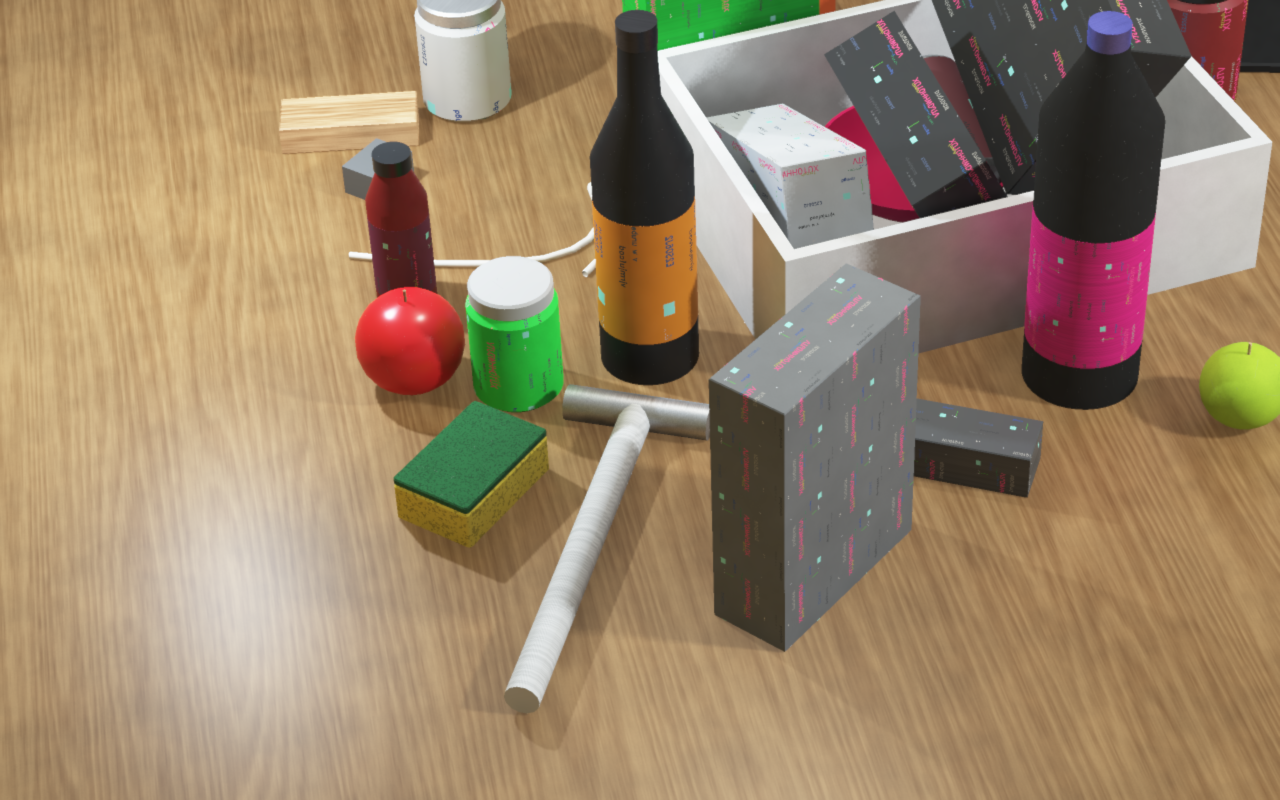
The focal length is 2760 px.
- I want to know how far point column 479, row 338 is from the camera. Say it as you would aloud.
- seven feet
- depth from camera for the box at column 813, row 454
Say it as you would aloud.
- six feet
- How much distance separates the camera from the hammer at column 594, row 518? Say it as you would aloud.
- six feet
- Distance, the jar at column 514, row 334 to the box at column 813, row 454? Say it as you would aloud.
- one foot
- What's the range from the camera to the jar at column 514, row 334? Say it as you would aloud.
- seven feet
